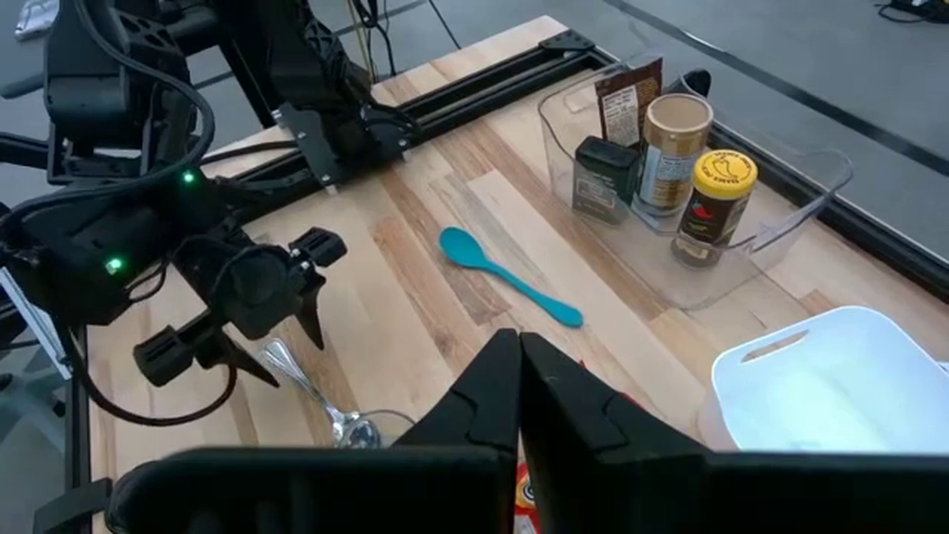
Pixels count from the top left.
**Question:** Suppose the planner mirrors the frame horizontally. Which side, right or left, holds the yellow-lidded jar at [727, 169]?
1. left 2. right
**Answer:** 1. left

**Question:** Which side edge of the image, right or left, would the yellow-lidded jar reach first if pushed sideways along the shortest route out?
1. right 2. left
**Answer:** 1. right

